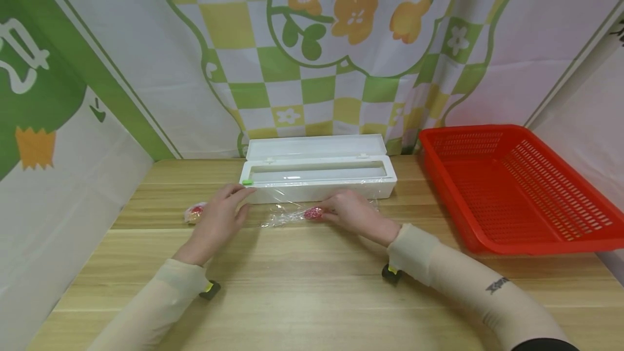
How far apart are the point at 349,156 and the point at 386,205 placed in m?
0.16

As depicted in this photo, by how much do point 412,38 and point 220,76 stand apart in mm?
359

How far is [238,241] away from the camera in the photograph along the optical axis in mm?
494

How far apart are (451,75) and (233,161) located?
1.910 feet

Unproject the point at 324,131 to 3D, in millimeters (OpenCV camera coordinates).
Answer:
(14, -130, 641)

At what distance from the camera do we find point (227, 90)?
19.36 inches

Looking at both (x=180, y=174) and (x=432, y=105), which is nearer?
(x=432, y=105)

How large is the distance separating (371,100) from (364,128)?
79mm

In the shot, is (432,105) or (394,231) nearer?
(394,231)

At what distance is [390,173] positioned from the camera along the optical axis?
1.735ft

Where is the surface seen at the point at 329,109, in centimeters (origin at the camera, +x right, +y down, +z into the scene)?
(2.5, -17.6, 58.4)

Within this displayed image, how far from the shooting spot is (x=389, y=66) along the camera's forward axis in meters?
0.47

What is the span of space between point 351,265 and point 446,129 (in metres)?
0.42

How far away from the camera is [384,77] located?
490mm

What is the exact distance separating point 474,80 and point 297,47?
0.37 metres

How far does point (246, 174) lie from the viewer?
534 millimetres

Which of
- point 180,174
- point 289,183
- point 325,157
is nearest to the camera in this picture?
point 289,183

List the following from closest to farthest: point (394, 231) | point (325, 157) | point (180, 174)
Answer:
point (394, 231) → point (325, 157) → point (180, 174)

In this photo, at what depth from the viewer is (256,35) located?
0.41m

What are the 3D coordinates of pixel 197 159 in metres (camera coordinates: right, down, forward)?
(-0.353, -0.049, 0.689)

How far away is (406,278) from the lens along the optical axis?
17.24 inches

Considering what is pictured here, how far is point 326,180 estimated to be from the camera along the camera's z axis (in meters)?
0.52

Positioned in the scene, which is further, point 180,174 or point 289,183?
point 180,174
